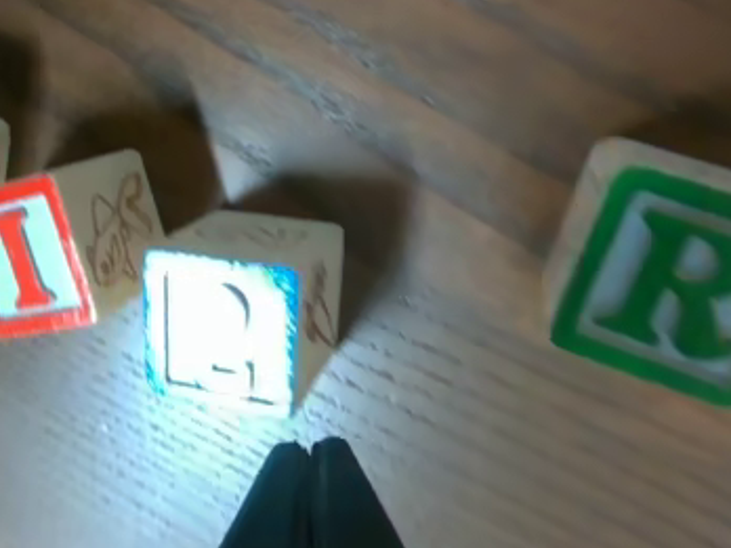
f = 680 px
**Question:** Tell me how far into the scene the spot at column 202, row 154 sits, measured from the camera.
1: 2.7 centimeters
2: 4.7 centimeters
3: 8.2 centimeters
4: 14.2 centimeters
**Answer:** 4: 14.2 centimeters

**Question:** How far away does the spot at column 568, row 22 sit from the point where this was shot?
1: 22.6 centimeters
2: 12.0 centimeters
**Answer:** 2: 12.0 centimeters

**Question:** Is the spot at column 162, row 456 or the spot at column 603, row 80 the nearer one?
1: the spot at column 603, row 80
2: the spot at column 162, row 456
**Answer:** 1: the spot at column 603, row 80

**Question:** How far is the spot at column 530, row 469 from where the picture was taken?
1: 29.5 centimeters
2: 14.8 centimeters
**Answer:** 2: 14.8 centimeters

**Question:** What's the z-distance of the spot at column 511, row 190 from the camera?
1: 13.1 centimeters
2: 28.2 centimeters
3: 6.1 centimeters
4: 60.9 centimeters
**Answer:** 1: 13.1 centimeters

